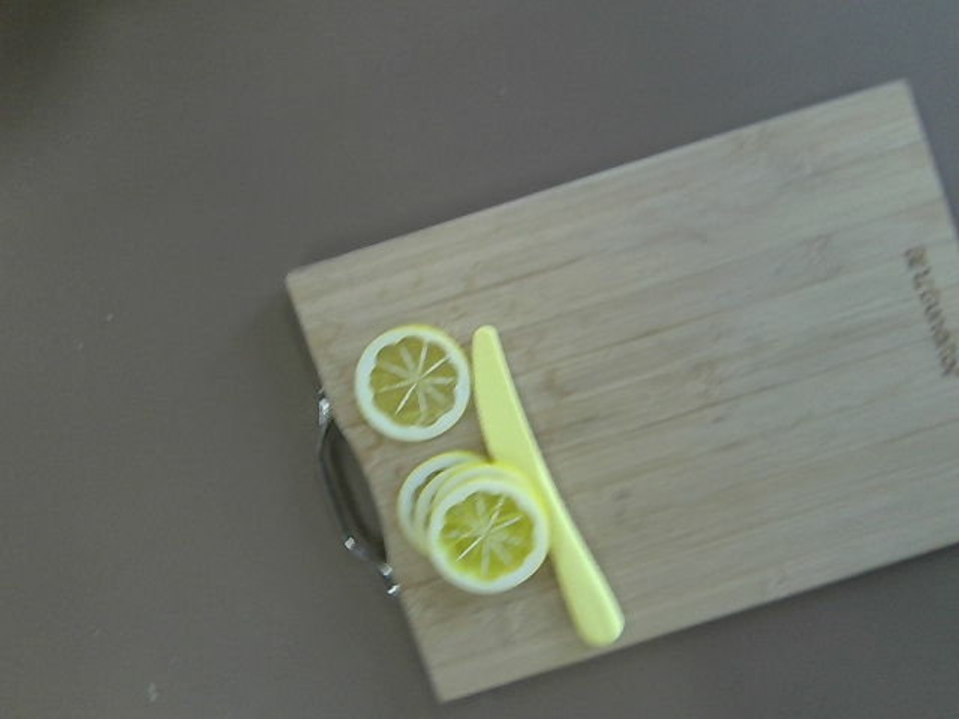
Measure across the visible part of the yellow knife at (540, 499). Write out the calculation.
Actual size ≈ 16.6 cm
Opposite edges: (472, 346), (605, 644)
Size in pixels = √((605 − 472)² + (644 − 346)²) = 326 px
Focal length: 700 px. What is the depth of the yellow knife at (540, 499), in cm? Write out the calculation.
Distance from the camera = focal length × actual size / size in pixels = 700 × 16.6 / 326 = 35.6 cm
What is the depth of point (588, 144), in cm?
36.3
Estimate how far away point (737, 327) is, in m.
0.353
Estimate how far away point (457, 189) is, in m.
0.365
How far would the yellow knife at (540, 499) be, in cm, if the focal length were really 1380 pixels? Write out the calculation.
Distance from the camera = focal length × actual size / size in pixels = 1380 × 16.6 / 326 = 70.3 cm
